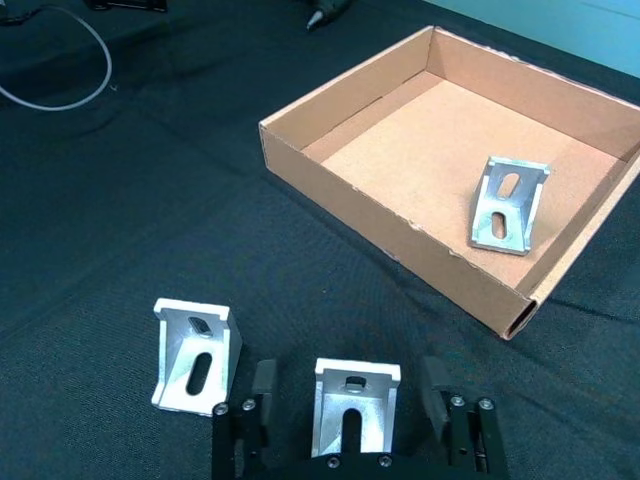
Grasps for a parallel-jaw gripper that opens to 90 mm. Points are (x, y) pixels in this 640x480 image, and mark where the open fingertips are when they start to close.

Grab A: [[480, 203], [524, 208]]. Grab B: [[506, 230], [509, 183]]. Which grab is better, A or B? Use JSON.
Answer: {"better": "B", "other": "too_narrow"}

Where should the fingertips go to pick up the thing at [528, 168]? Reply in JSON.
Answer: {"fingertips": [[449, 199], [557, 212]]}

